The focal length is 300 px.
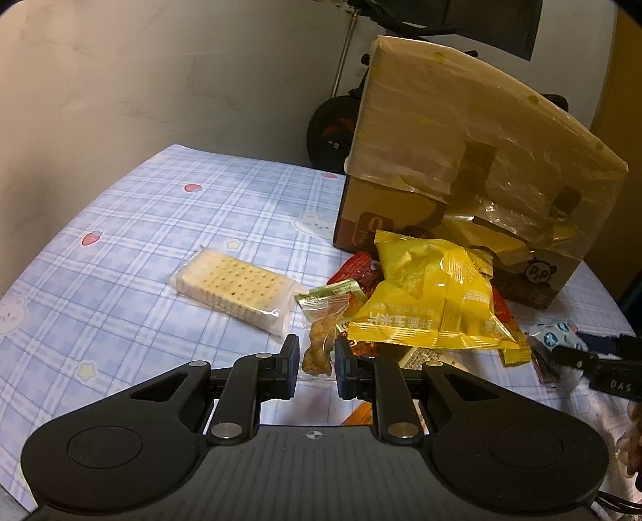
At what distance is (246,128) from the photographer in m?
1.164

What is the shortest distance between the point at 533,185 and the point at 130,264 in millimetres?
389

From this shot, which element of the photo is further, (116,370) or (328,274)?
(328,274)

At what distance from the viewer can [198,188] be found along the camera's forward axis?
14.73 inches

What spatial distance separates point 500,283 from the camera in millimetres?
297

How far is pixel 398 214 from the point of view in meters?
0.276

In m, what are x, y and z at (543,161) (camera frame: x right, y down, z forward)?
(0.206, -0.098, 0.204)

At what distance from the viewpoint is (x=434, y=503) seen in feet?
0.120

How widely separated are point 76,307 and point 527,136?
0.419 m

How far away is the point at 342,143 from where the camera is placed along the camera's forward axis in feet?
4.113

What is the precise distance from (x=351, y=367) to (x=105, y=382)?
17.3cm

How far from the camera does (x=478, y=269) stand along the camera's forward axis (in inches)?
8.64

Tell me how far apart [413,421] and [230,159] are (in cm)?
49.4

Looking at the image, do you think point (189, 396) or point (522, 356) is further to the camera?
point (522, 356)

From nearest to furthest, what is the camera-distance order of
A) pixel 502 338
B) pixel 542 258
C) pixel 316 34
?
pixel 502 338 → pixel 542 258 → pixel 316 34

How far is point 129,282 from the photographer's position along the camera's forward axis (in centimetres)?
22.9

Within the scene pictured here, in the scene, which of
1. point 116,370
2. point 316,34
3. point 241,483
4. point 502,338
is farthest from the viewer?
point 316,34

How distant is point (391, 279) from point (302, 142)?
1.431m

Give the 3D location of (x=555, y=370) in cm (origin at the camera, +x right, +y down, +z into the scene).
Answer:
(23.5, 10.1, 21.4)

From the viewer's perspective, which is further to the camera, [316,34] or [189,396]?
[316,34]

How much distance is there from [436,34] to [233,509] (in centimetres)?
105.9

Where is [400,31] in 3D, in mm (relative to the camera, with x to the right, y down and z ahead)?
(274, -795, 743)

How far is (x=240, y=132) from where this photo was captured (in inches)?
45.35
